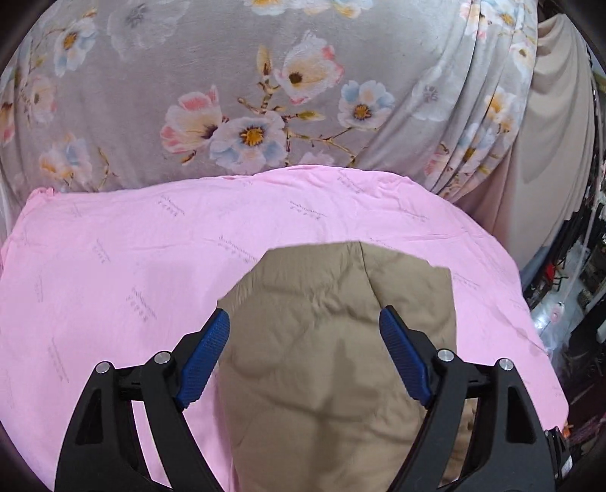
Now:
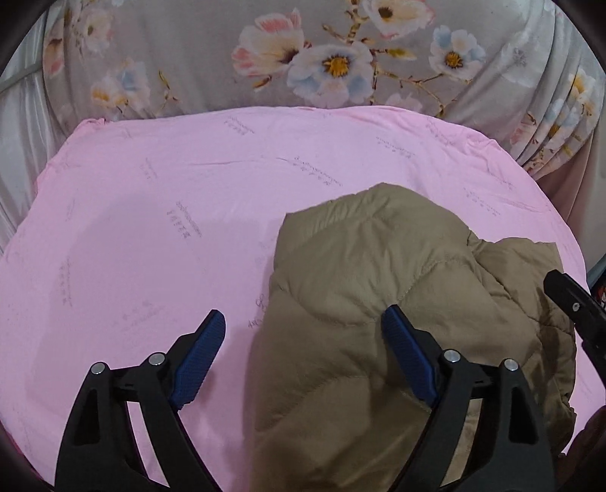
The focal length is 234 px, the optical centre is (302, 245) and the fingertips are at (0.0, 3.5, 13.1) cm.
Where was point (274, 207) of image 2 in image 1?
[206, 289]
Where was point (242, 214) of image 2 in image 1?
[183, 297]
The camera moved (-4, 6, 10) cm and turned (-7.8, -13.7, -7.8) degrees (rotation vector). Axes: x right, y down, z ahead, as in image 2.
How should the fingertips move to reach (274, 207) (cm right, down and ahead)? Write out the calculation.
Match in image 1: (206, 289)
Lens distortion: too large to triangulate
Depth by eye ≈ 33.1 cm
Right of the camera ≈ -4.1 cm
Down from the camera ≈ -5.5 cm
From the fingertips = (right, down, depth) - fingertips = (-4.1, -5.5, 33.1) - (0.0, 3.5, 13.1) = (-4.1, -9.0, 20.0) cm
If I closed now, would that point be between the fingertips? no
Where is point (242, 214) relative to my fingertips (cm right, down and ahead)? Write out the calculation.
Match in image 1: (183, 297)
Lens distortion: too large to triangulate
Depth by eye ≈ 32.1 cm
Right of the camera ≈ -8.5 cm
Down from the camera ≈ -4.4 cm
From the fingertips = (right, down, depth) - fingertips = (-8.5, -4.4, 32.1) - (0.0, 3.5, 13.1) = (-8.5, -7.9, 19.0) cm
If I closed now, would that point be between the fingertips? no
